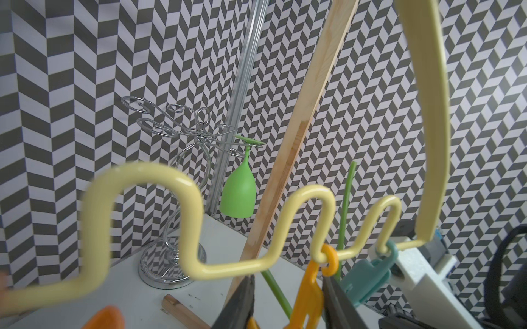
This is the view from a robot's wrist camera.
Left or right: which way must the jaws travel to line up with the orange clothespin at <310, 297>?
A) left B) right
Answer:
B
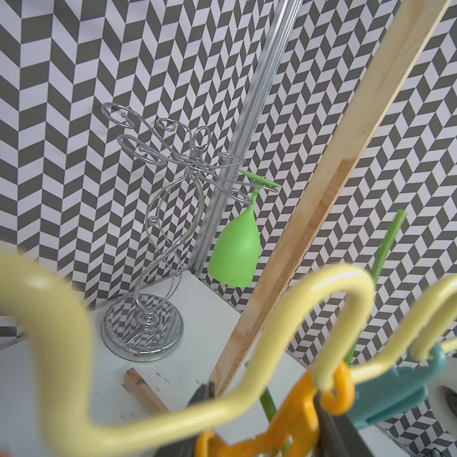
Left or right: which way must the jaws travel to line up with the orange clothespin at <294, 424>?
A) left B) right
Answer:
B
